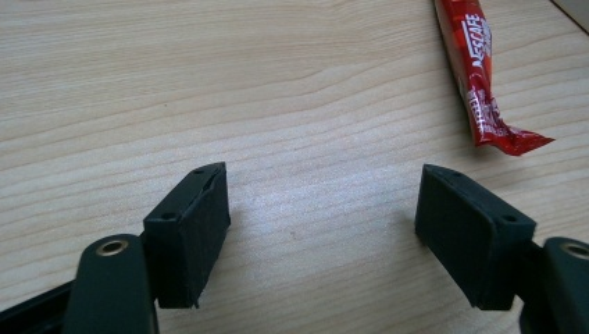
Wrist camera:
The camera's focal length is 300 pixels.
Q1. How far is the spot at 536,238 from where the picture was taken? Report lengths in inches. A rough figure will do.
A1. around 4 inches

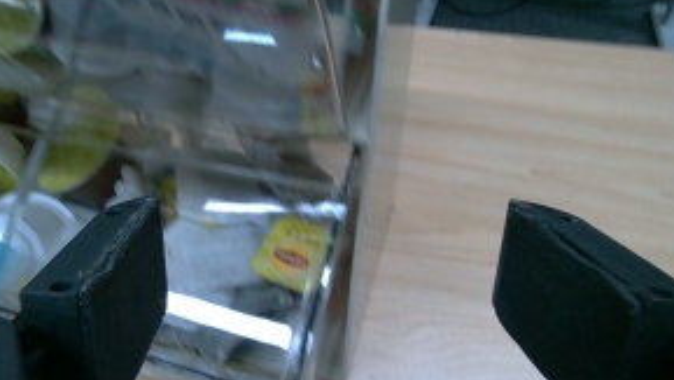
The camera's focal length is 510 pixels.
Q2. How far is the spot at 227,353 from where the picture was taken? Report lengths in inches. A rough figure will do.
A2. around 7 inches

